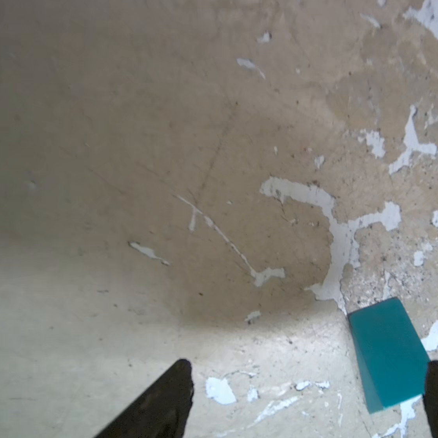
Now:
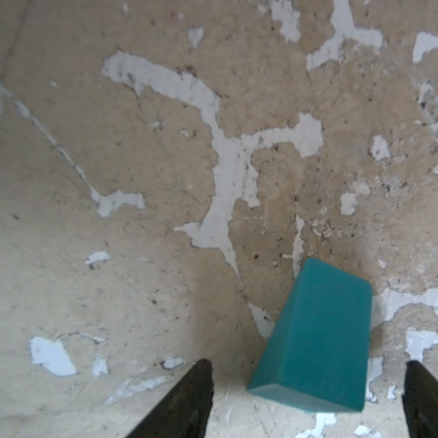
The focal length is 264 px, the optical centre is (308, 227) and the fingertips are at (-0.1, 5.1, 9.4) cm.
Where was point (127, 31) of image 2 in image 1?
[276, 164]
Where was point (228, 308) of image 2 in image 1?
[340, 341]
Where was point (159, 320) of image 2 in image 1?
[293, 355]
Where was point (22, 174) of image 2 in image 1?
[206, 264]
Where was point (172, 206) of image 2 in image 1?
[303, 274]
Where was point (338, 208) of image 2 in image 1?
[412, 262]
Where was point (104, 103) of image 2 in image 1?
[261, 210]
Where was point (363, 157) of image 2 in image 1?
[427, 226]
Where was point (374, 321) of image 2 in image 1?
out of view
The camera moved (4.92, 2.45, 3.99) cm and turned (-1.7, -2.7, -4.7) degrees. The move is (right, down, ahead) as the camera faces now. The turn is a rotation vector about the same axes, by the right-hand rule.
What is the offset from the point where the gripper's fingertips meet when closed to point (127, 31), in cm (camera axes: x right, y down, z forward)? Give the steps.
Match in image 1: (276, 164)
Lens distortion: small
Corrected for the turn = (276, 164) rotated by (1.7, 2.7, 4.7) degrees = (294, 154)
Disparity in x = 294 - 127 = 167 px
Pixels from centre = 294 - 308 = -14 px
Depth = (focal length * move right - pixels from centre * move ahead) / disparity = (264 * 4.92 - (-14) * 3.99) / 167 = (1298.88 - (-55.86)) / 167 = 1354.74 / 167 = 8.1 cm
Right of the camera ≈ -5.6 cm
Down from the camera ≈ -5.7 cm
Offset = (right, down, depth) - fingertips = (-5.6, -5.7, 8.1) - (-0.1, 5.1, 9.4) = (-5.5, -10.8, -1.3) cm
Is that point where the fingertips would close? no
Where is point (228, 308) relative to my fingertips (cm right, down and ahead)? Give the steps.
Match in image 1: (340, 341)
Lens distortion: small
Corrected for the turn = (340, 341) rotated by (1.7, 2.7, 4.7) degrees = (343, 335)
Disparity in x = 343 - 228 = 115 px
Pixels from centre = 343 - 308 = 35 px
Depth = (focal length * move right - pixels from centre * move ahead) / disparity = (264 * 4.92 - 35 * 3.99) / 115 = (1298.88 - 139.65) / 115 = 1159.23 / 115 = 10.1 cm
Right of the camera ≈ -3.1 cm
Down from the camera ≈ 2.9 cm
Offset = (right, down, depth) - fingertips = (-3.1, 2.9, 10.1) - (-0.1, 5.1, 9.4) = (-3.0, -2.2, 0.7) cm
Is that point where the fingertips would close? no
